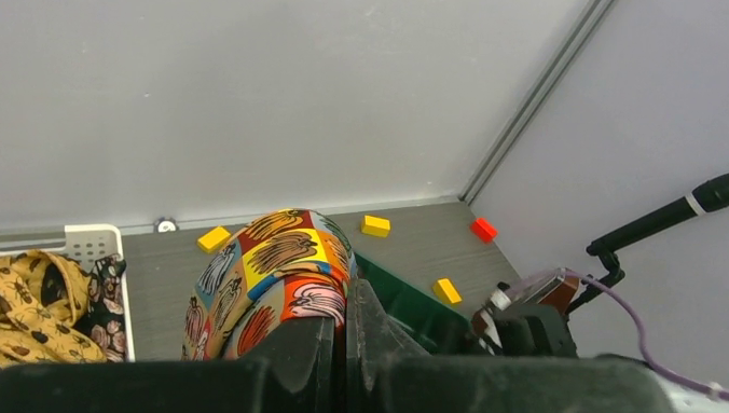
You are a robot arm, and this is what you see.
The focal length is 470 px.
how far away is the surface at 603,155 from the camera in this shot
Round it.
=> 33 in.
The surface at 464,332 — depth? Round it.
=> 24 in.
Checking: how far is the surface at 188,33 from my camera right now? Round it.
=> 22 in.
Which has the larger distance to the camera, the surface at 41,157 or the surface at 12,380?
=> The surface at 41,157.
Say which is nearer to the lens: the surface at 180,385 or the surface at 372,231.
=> The surface at 180,385.
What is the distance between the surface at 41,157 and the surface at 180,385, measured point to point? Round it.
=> 27 in.
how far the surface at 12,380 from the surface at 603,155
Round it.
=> 37 in.
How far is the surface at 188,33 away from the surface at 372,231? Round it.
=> 19 in.
